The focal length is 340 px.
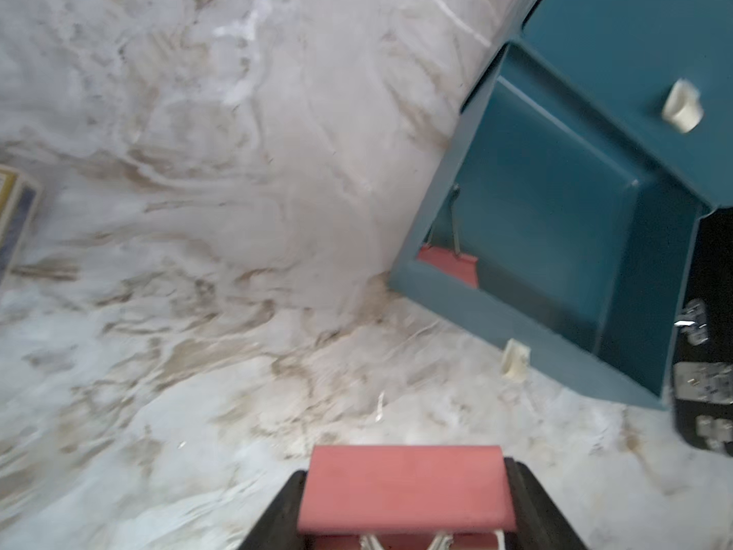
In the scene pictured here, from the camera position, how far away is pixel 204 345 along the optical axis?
20.7cm

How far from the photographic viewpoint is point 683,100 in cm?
16.6

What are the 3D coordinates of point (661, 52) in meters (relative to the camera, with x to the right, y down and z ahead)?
(0.152, -0.107, 0.163)

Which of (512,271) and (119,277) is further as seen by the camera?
(512,271)

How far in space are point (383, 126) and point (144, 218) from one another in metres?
0.16

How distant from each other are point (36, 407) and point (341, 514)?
194 millimetres

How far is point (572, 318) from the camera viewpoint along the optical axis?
254 mm

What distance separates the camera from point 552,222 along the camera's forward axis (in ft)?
0.87

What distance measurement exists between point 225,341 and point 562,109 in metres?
0.30

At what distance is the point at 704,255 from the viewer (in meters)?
0.25

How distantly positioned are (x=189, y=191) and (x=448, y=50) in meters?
0.22

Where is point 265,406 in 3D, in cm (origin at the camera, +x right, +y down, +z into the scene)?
(-5.7, 7.2, 20.6)

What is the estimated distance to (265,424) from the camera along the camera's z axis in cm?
20.4

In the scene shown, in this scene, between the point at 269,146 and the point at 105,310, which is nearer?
the point at 105,310

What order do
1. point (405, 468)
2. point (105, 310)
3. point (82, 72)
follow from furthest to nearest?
point (82, 72) → point (105, 310) → point (405, 468)

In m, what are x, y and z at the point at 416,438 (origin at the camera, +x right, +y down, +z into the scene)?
(0.033, 0.100, 0.217)

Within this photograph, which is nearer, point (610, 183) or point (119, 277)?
point (119, 277)

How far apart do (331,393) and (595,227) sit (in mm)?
247

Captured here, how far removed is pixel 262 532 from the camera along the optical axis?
72 millimetres

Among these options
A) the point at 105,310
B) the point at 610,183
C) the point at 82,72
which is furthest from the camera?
the point at 610,183

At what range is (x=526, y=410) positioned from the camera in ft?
0.77

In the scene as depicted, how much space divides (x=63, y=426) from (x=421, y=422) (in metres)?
0.19

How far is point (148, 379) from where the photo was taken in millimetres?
199
